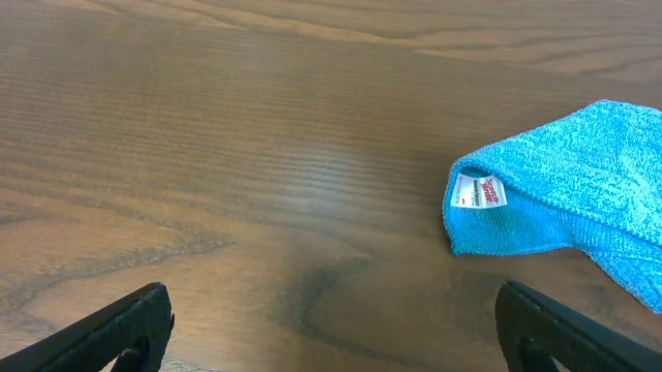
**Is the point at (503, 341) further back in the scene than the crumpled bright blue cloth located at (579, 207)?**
nope

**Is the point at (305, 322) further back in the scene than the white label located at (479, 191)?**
nope

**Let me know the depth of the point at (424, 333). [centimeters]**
Approximately 16.7 centimeters.

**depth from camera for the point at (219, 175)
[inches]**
7.9 inches.

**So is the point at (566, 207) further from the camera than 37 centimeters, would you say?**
nope

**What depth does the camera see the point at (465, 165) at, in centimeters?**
About 19.4 centimeters from the camera.

